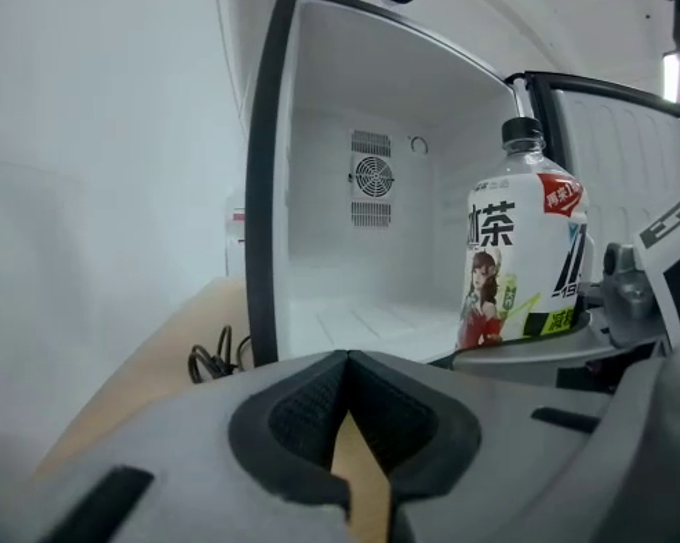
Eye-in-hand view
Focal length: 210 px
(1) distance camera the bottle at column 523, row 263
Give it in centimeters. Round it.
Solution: 10 cm
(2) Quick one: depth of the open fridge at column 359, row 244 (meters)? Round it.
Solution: 0.40 m
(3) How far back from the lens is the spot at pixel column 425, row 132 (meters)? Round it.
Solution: 0.39 m
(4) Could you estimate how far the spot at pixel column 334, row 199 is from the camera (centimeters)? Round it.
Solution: 37 cm
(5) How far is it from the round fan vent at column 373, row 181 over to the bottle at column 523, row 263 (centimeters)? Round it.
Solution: 34 cm
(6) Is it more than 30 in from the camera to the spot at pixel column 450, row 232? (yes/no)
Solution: no
